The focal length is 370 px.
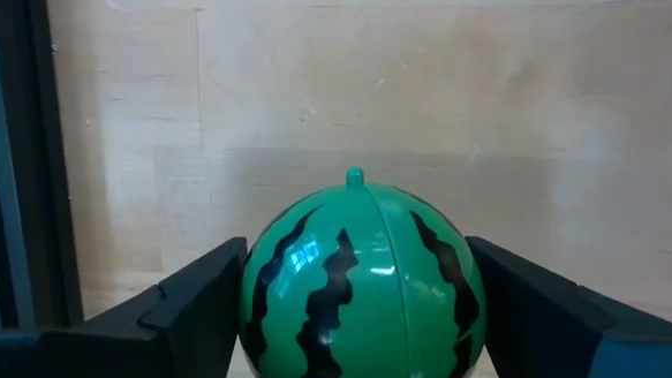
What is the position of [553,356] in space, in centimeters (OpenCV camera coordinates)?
(4.1, 3.2, 7.1)

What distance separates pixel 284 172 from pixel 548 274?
79 mm

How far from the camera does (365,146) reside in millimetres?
119

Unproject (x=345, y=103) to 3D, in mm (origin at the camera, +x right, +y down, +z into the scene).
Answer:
(3, -27, 117)

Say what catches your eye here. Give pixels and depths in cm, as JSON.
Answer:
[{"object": "green striped toy watermelon", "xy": [359, 287], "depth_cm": 7.0}]

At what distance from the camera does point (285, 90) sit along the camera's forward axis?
11.8 cm

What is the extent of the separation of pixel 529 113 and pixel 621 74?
0.089 ft

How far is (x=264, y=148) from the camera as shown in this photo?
122 millimetres

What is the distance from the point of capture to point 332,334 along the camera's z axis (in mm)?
69

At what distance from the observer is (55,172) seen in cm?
12.6

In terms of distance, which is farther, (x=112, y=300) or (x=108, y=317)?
(x=112, y=300)

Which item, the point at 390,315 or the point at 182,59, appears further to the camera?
the point at 182,59

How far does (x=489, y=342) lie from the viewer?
0.092 meters

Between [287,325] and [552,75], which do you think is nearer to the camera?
[287,325]

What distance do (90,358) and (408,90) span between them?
0.101m

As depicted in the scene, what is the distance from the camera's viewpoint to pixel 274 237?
0.080 metres

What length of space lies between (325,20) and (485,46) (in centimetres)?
4.8

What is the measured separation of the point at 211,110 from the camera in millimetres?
121
